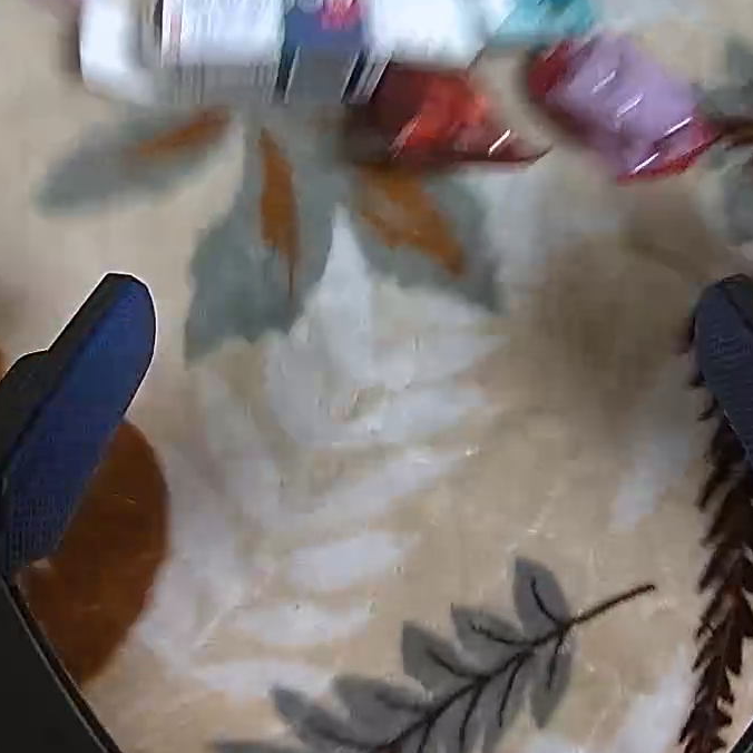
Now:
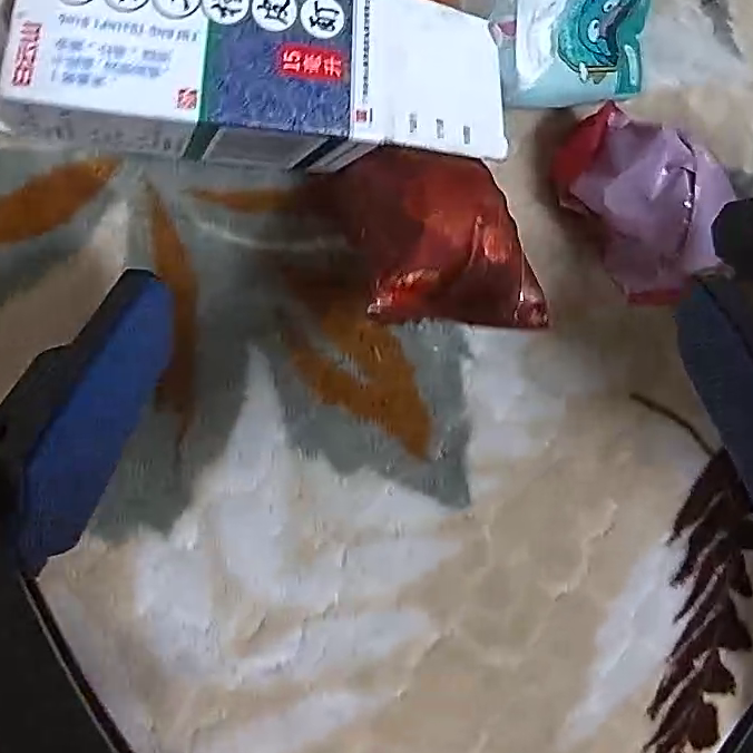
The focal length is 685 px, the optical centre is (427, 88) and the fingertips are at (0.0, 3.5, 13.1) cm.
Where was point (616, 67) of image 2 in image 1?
[567, 11]
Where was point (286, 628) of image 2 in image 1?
[376, 401]
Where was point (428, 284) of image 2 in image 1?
[436, 133]
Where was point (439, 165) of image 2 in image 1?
[430, 73]
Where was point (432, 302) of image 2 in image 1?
[434, 150]
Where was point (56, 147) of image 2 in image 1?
[190, 104]
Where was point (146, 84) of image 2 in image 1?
[250, 37]
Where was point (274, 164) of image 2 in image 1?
[333, 92]
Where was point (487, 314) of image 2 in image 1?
[480, 152]
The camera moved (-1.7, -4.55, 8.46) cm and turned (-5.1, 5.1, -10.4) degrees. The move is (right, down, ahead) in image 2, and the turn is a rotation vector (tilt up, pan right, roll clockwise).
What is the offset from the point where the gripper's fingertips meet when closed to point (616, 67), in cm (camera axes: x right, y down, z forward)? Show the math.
In image 1: (567, 11)
Lens distortion: small
Without the rotation = (567, 11) rotated by (5.1, -5.1, 10.4) degrees = (523, -28)
Parallax in y = -28 − 67 = -95 px
Pixels from centre = -28 − 88 = -116 px
Depth = (focal length × move down − pixels from centre × move ahead) ÷ parallax = (685 × (-4.55) − (-116) × 8.46) ÷ (-95) = (-3116.75 − (-981.36)) ÷ (-95) = -2135.39 ÷ (-95) = 22.5 cm
Right of the camera ≈ 6.4 cm
Down from the camera ≈ -0.7 cm
From the fingertips = (right, down, depth) − fingertips = (6.4, -0.7, 22.5) − (0.0, 3.5, 13.1) = (6.4, -4.2, 9.4) cm
Between the fingers? no
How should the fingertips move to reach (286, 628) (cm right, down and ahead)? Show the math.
In image 1: (376, 401)
Lens distortion: too large to triangulate
Estimated depth ≈ 11.2 cm
Right of the camera ≈ -3.1 cm
Down from the camera ≈ 11.7 cm
From the fingertips = (right, down, depth) − fingertips = (-3.1, 11.7, 11.2) − (0.0, 3.5, 13.1) = (-3.1, 8.2, -1.9) cm
Between the fingers? no
